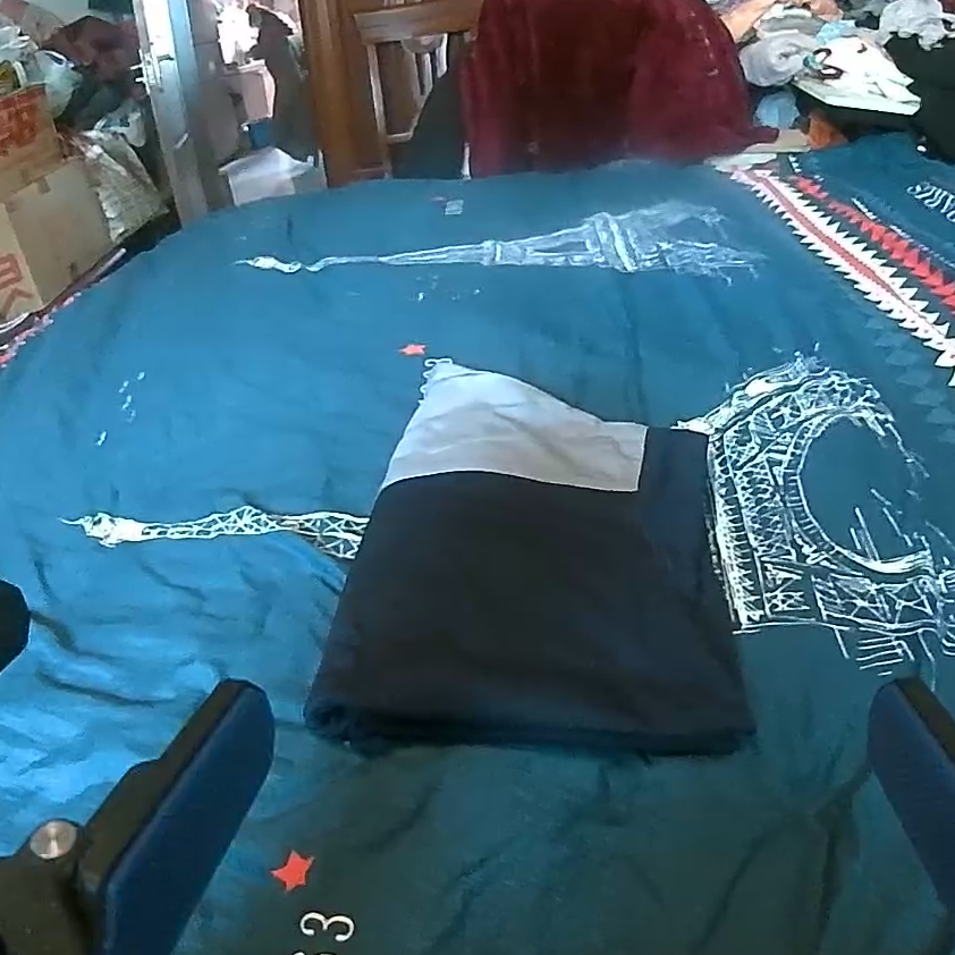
Tell me how wide the folded garment at (531, 617) is. Measure in cm.
Answer:
25.2
Is it the teal bedspread at (463, 912) or the folded garment at (531, 617) that's closer to the camera?
Answer:
teal bedspread
What is the distance between the camera and the dark red throw at (599, 73)? Measure in cm.
Answer:
138.4
